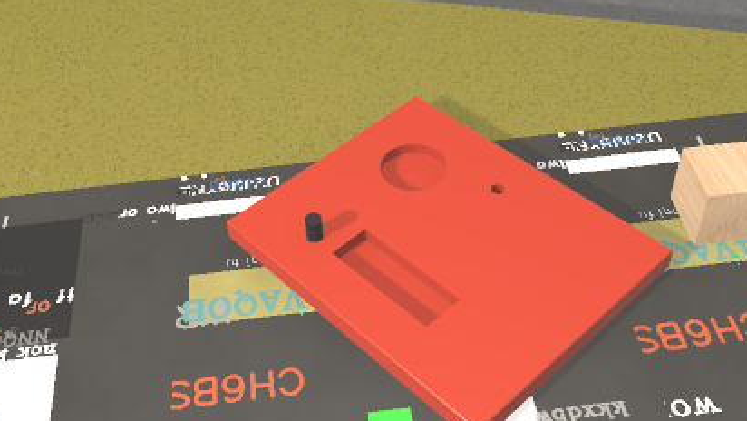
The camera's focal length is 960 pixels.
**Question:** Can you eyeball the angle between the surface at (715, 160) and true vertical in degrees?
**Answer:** about 90 degrees

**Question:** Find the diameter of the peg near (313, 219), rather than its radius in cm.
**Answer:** about 0.8 cm

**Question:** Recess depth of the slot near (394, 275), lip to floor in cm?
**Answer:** about 0.7 cm

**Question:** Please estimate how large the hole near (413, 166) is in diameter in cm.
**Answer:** about 3.4 cm

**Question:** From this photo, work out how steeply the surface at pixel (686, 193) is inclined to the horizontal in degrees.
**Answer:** about 90 degrees

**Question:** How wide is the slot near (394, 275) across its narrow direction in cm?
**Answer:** about 2.1 cm

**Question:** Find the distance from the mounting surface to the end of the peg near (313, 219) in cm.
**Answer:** about 1.2 cm

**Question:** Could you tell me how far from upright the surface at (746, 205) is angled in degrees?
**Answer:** about 0 degrees

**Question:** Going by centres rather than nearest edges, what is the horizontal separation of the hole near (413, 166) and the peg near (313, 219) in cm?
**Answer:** about 6.6 cm

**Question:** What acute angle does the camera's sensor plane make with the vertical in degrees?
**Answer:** about 46 degrees

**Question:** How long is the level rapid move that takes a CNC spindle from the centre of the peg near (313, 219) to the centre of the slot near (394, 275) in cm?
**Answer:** about 4.4 cm

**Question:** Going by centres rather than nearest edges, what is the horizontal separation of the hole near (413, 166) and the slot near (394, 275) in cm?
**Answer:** about 7.1 cm

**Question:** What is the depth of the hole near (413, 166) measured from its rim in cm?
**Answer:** about 0.6 cm

